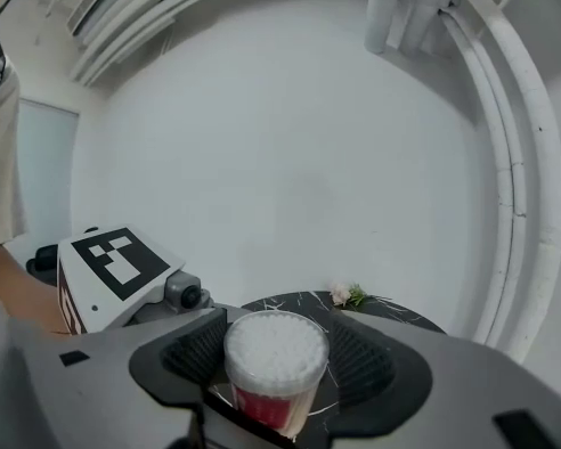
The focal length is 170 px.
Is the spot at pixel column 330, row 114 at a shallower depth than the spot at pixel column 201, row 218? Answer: Yes
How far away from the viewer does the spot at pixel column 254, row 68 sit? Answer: About 80.6cm
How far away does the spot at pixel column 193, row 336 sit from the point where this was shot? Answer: About 6.2cm
